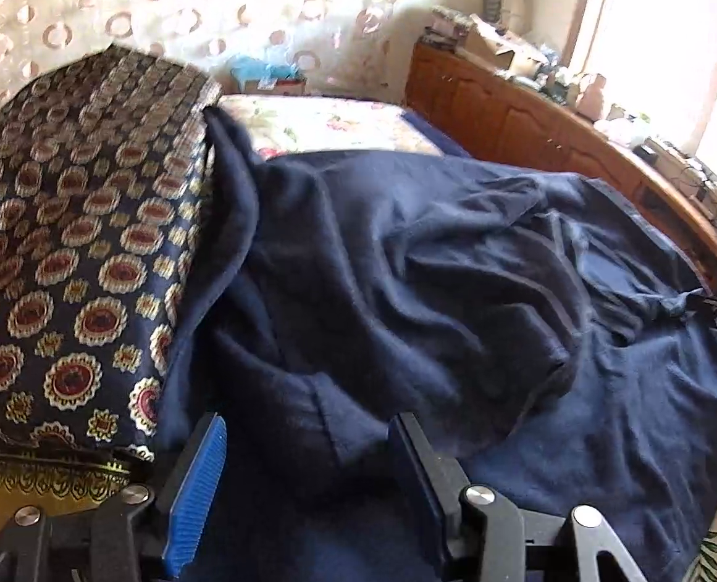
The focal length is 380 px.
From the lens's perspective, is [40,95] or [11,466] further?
[40,95]

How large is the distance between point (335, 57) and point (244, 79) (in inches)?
19.50

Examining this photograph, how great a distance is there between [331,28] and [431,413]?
6.304 ft

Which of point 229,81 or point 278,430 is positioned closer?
point 278,430

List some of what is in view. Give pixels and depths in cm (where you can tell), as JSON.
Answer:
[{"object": "patterned navy cushion", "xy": [25, 285]}, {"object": "navy blue garment", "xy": [439, 285], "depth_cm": 17.7}]

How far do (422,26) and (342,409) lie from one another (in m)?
2.16

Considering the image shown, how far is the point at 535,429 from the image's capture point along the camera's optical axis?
0.474ft

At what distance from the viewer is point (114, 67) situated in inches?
7.31

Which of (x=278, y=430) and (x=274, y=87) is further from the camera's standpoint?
(x=274, y=87)

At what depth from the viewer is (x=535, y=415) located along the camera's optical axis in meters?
0.15

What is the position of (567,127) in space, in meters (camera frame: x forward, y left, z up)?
(1.152, -0.777, 0.606)

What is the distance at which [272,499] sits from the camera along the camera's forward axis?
10.5 cm

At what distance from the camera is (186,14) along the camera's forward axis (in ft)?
4.00

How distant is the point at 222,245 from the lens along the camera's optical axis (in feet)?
0.48

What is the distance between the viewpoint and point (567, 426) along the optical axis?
149mm

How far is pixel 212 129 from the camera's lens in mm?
193

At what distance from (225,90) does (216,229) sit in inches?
69.08

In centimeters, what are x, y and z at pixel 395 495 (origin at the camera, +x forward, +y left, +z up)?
(11.2, -1.4, -6.6)
